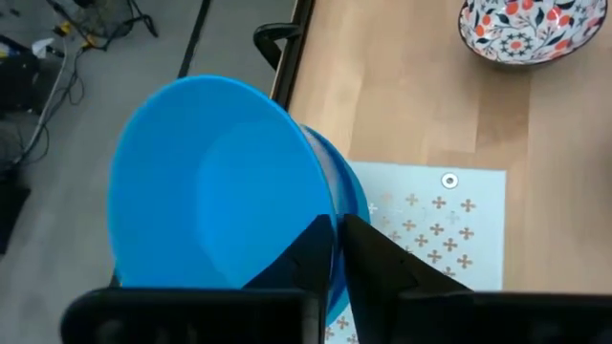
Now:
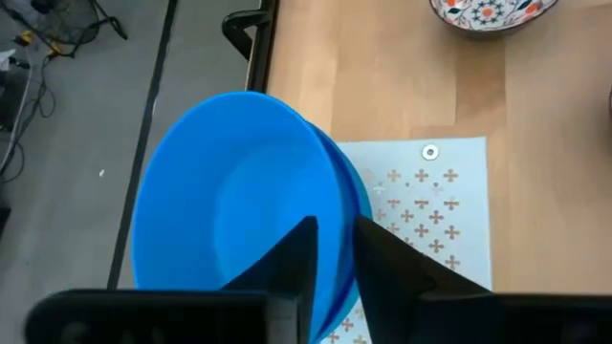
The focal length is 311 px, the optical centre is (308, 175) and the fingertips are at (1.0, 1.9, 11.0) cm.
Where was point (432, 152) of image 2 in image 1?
[452, 181]
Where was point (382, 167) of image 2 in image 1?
[401, 190]
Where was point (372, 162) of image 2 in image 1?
[391, 185]
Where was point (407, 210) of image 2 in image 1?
[422, 235]
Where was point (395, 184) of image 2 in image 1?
[412, 208]
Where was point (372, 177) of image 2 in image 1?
[390, 199]
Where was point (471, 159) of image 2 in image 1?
[490, 191]
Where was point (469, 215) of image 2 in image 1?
[484, 247]
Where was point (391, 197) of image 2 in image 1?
[407, 220]
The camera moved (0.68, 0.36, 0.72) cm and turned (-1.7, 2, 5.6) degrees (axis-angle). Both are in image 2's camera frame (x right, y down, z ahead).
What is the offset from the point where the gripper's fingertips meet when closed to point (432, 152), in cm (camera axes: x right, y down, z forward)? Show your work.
Same point in image 1: (452, 181)
Lens distortion: small
With the camera's turn undone = (452, 181) rotated by (1.7, -2, -5.6) degrees = (439, 158)
Disparity in x = 439 - 432 = 7 px, too small to triangulate
Depth by eye ~ 18.5 cm
Right of the camera = (x - centre x) * depth / focal length = (432 - 308) * 18.5 / 311 = 7.4 cm
Down from the camera = (y - centre y) * depth / focal length = (152 - 175) * 18.5 / 311 = -1.4 cm
From the fingertips = (right, down, depth) - fingertips = (7.4, -1.4, 18.5) - (1.0, 1.9, 11.0) = (6.4, -3.3, 7.5) cm
Is that point where the fingertips would close? no
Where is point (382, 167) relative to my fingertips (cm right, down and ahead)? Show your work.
Same point in image 1: (401, 190)
Lens distortion: small
With the camera's turn undone = (401, 190) rotated by (1.7, -2, -5.6) degrees = (390, 172)
Disparity in x = 390 - 382 = 8 px, too small to triangulate
Depth by eye ~ 19.4 cm
Right of the camera = (x - centre x) * depth / focal length = (382 - 308) * 19.4 / 311 = 4.6 cm
Down from the camera = (y - centre y) * depth / focal length = (167 - 175) * 19.4 / 311 = -0.5 cm
From the fingertips = (right, down, depth) - fingertips = (4.6, -0.5, 19.4) - (1.0, 1.9, 11.0) = (3.6, -2.4, 8.4) cm
Is that point where the fingertips would close? no
